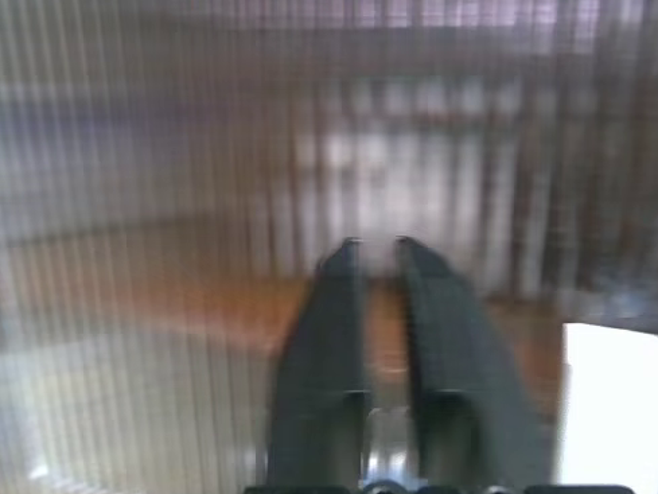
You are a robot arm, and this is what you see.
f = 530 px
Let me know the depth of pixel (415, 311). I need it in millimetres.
I'd estimate 83 mm.
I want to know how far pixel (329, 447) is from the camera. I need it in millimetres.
Close to 68 mm.
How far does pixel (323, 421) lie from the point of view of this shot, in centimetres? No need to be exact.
The camera is 7 cm from pixel (323, 421).
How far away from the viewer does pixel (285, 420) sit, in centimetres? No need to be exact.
It's 7 cm away.
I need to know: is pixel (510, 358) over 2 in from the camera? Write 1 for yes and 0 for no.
1
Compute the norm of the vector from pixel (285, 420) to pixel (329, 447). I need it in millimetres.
Somewhere around 7 mm.
